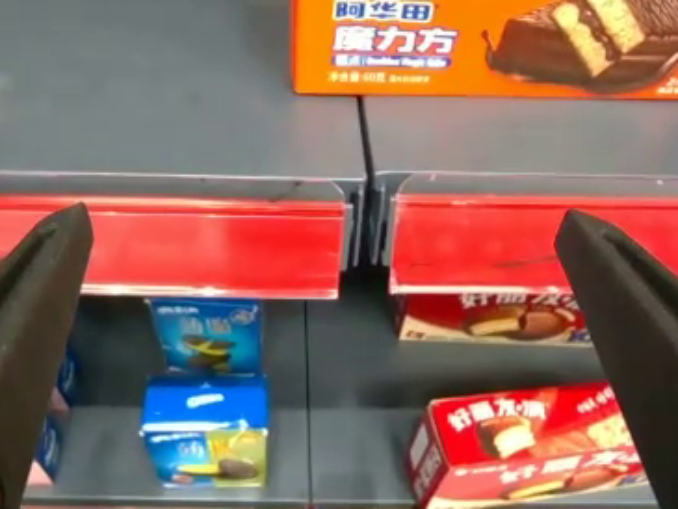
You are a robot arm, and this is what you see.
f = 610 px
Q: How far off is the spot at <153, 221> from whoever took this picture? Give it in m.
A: Close to 0.226 m.
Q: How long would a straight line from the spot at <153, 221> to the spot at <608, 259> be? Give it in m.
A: It comes to 0.164 m.
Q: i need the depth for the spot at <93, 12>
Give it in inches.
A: The camera is 11.6 in from the spot at <93, 12>.
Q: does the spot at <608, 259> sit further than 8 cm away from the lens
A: Yes.
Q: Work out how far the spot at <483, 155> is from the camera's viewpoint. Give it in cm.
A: I'd estimate 24.5 cm.
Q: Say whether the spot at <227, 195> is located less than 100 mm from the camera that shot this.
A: No.
